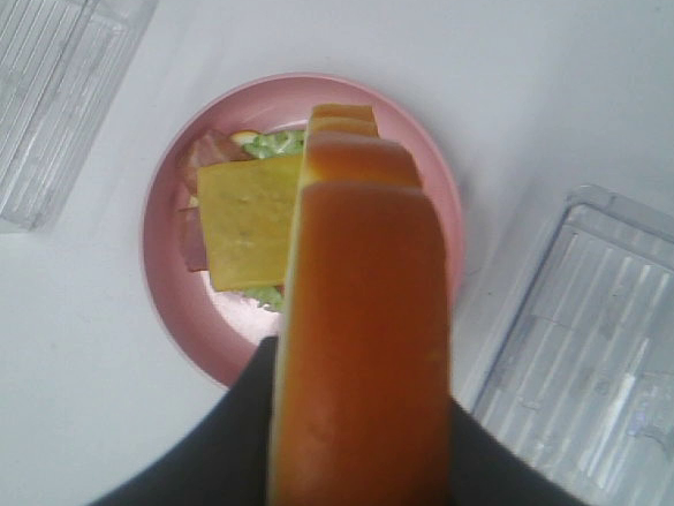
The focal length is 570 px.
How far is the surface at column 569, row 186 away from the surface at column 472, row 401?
5.6 in
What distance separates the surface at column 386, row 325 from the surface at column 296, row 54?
13.9 in
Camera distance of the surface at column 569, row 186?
13.8 in
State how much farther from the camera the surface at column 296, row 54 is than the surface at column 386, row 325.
12.7 in
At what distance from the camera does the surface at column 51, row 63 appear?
16.6 in
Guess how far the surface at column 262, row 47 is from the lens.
15.5 in
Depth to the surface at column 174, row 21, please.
16.0 in
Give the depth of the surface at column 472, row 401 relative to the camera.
14.0 in
